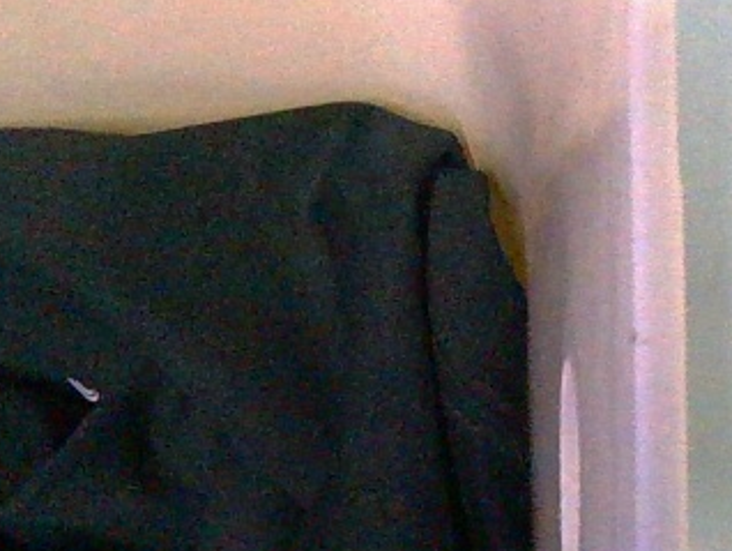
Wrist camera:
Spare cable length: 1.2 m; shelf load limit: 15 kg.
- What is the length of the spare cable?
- 1.2 m
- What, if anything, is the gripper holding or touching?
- Nothing visible; no gripper is in view.
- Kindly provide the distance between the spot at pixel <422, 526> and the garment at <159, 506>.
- 71 mm
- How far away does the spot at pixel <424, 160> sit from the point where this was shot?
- 199 mm
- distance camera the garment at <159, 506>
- 215 mm
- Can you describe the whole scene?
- A dark, nearly black piece of fabric, apparently a garment, lies folded against a pale surface, with a small light mark on it near the left. To its right is a whitish, upright edge like the side of a plastic bin, with a pale grey-green area beyond. The image is grainy and slightly blurry.
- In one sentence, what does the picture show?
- It shows a dark piece of clothing or fabric lying beside the pale wall of what looks like a plastic container.
